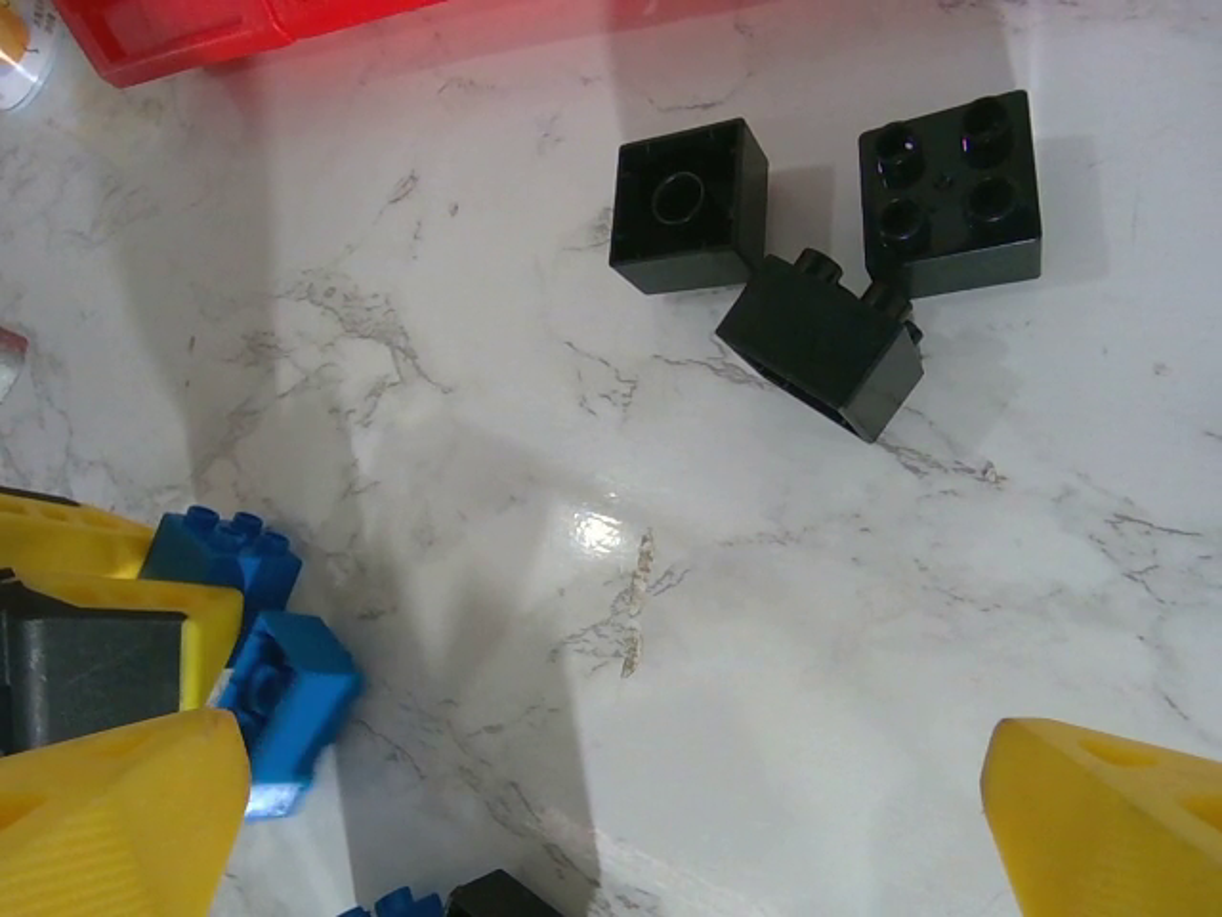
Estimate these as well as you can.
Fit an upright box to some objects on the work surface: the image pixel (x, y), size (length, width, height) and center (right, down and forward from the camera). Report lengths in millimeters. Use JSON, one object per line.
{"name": "black toy brick", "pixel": [844, 356], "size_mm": [32, 27, 32], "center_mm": [46, -22, 155]}
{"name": "black toy brick", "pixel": [949, 197], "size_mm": [32, 31, 24], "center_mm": [69, -51, 153]}

